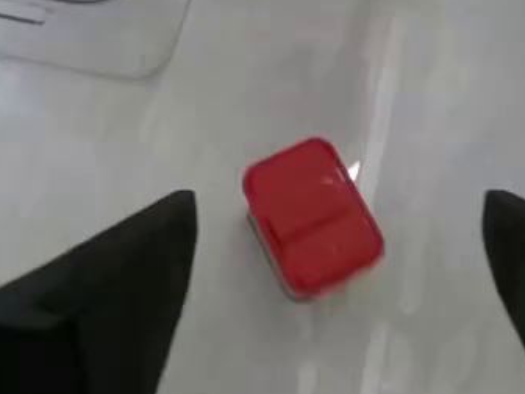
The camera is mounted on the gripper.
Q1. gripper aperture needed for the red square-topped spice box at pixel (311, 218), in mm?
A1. approximately 50 mm

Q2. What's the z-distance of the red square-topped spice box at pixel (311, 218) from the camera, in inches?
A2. approximately 9.0 in

